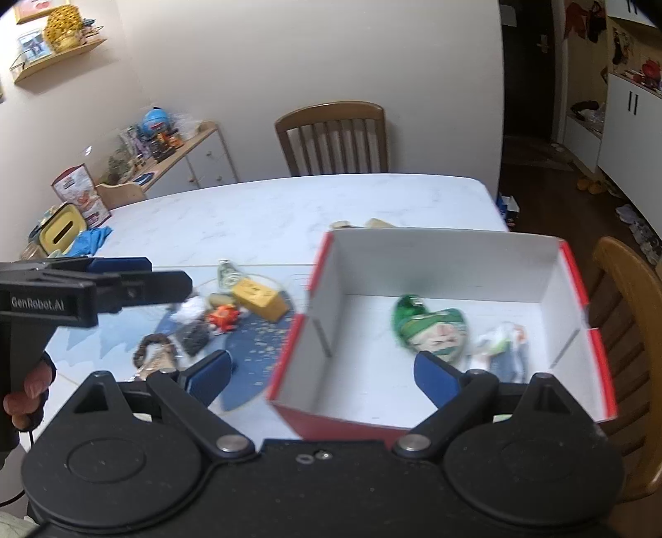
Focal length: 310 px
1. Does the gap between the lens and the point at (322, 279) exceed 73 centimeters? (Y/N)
N
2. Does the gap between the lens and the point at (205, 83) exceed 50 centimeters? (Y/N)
Y
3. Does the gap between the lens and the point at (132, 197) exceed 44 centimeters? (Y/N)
Y
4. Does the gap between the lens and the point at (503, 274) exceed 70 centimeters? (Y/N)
N
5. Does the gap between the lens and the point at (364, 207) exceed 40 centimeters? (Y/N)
Y
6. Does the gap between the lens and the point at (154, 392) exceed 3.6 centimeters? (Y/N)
Y
